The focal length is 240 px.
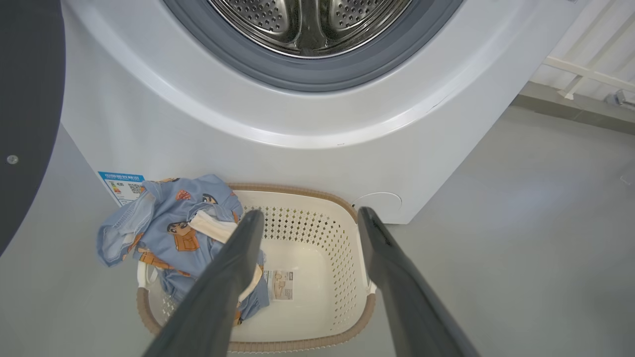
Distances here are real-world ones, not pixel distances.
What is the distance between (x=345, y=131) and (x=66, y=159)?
0.603 m

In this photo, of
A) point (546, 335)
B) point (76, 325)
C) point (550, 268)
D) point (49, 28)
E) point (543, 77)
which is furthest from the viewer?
point (543, 77)

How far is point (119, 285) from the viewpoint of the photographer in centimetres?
37.9

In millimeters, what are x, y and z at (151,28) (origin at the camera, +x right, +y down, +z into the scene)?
(-167, -148, 243)

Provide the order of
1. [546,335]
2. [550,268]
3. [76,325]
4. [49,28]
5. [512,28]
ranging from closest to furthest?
[49,28] < [512,28] < [76,325] < [546,335] < [550,268]

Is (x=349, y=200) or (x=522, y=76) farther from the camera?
(x=349, y=200)

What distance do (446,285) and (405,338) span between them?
1.736 feet

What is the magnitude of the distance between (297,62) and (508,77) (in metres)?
0.265

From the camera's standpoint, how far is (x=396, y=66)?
0.298 meters

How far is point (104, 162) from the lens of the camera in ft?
1.129

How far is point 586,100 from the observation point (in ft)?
3.714

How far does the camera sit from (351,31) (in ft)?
0.946

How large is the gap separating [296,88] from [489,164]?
2.624ft

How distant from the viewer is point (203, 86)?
29.3 centimetres

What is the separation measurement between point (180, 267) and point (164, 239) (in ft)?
0.122

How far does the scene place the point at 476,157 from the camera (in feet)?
2.723

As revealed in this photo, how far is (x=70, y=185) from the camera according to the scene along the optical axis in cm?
47.6

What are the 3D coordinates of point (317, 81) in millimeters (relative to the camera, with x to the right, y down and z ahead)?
(2, -113, 299)

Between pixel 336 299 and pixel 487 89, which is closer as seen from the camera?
pixel 487 89

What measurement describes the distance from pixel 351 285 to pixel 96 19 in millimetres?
436

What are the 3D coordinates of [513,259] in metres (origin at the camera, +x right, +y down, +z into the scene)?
(0.469, 0.204, 0.571)

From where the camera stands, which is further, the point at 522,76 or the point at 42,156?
the point at 522,76

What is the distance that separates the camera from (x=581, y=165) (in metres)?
0.923
